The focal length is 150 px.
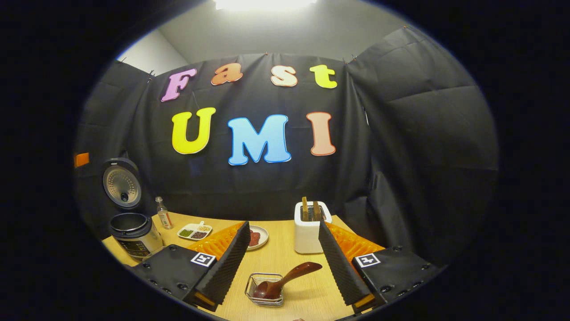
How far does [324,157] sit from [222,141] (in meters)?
0.641

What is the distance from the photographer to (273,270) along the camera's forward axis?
0.329 m

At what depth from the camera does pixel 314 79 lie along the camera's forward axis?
35.33 inches

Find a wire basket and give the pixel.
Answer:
(266, 302)

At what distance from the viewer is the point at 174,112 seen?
28.63 inches

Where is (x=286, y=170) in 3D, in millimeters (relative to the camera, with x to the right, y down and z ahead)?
(8, 43, 848)

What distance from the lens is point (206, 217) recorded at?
0.772 m

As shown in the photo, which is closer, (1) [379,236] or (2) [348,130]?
(1) [379,236]

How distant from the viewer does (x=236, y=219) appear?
0.807 metres

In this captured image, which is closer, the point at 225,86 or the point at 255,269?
the point at 255,269

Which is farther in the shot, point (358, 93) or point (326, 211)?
point (358, 93)

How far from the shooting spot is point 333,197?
90.7 cm

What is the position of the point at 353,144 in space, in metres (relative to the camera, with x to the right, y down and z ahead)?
(0.464, -0.147, 0.890)

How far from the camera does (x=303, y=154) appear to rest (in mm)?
862

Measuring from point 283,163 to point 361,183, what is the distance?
0.549m

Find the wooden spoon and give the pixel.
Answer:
(285,278)

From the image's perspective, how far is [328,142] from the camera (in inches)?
34.77

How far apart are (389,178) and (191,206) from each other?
4.171ft

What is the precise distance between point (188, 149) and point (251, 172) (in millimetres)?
450
